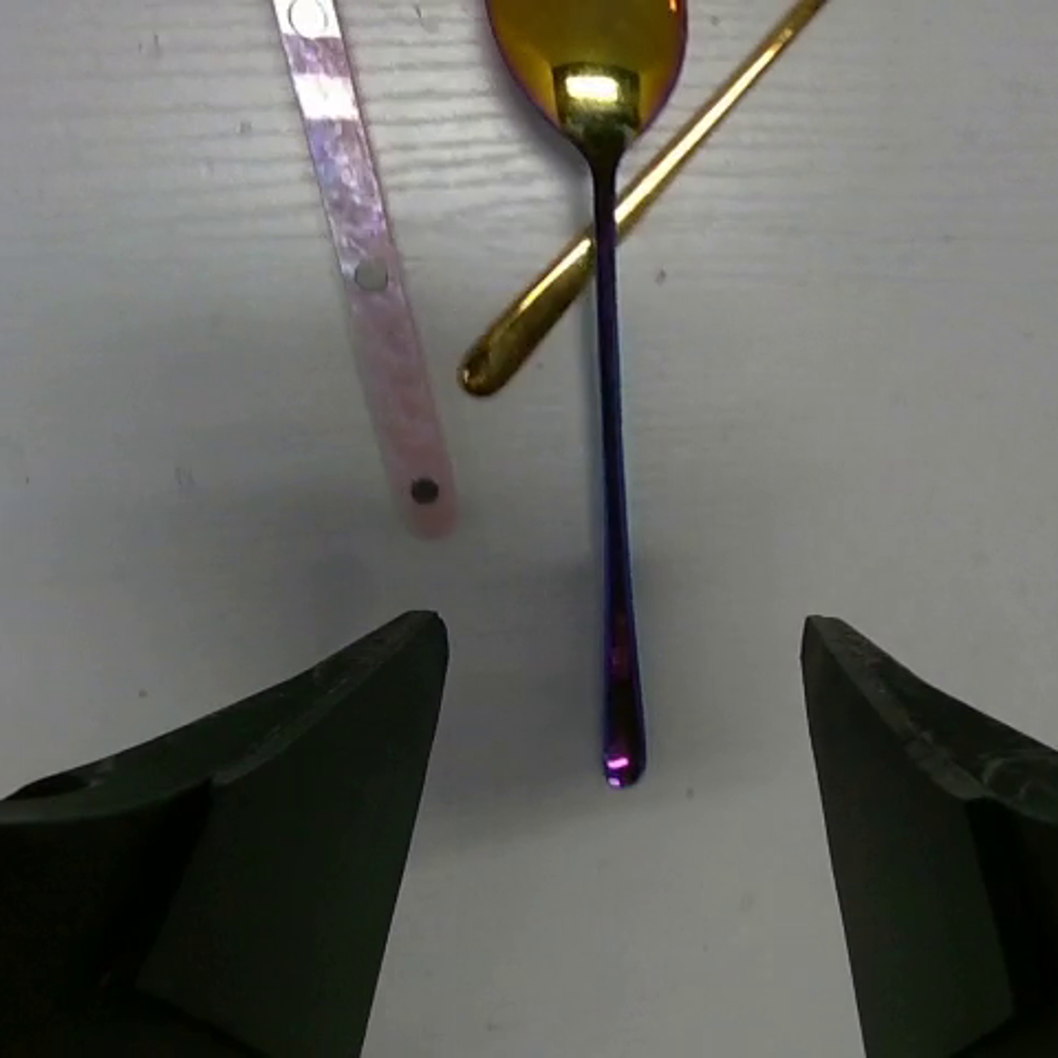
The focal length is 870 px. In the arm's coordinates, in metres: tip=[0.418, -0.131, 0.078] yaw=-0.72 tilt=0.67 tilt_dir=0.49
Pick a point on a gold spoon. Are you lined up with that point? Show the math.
Gold spoon: at (508, 342)
Where the gripper would land, going straight down: (560, 539)
Error right in the image ≈ -0.010 m
Error up in the image ≈ 0.047 m
Image right, in the arm's axes = (cos(yaw), sin(yaw)) = (cos(-0.72), sin(-0.72)) = (0.752, -0.659)
Image up, in the arm's axes = (-sin(yaw), cos(yaw)) = (0.659, 0.752)
Move = error right × image right + error up × image up = -0.010 × (0.752, -0.659) + 0.047 × (0.659, 0.752) = (0.023, 0.042) m
Target = tip + move = (0.418, -0.131) + (0.023, 0.042) = (0.441, -0.089) m
Distance to move = √(0.023² + 0.042²) = 0.048 m
Lined up (within 0.02 m)? 0.048 ≥ 0.02, so no
